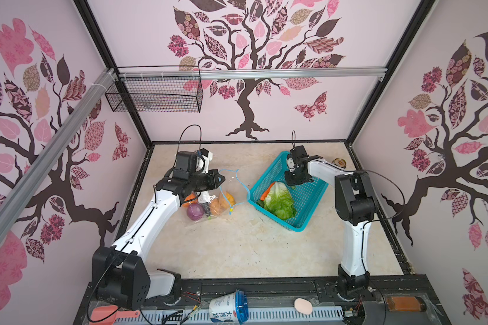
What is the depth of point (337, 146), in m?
1.20
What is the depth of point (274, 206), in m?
0.89
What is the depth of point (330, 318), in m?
0.71
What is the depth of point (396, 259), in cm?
82.9
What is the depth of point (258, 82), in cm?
100.4
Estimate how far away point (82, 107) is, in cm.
72.9
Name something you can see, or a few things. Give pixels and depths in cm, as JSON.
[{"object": "brown toy walnut", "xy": [215, 205], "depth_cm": 91.4}, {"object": "purple toy onion", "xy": [195, 211], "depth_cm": 89.8}, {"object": "pink egg shaped toy", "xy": [303, 306], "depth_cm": 72.1}, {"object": "white blue yogurt cup", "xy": [233, 307], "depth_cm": 65.6}, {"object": "white slotted cable duct", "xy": [154, 316], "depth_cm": 72.0}, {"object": "red plastic spatula", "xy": [119, 314], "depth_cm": 71.7}]
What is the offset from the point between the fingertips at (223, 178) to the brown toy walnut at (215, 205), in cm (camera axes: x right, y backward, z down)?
-4.4, -9.5, 12.3
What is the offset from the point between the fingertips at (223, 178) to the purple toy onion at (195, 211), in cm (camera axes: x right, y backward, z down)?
-12.8, -8.0, 14.4
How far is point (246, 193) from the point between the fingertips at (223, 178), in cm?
11.9
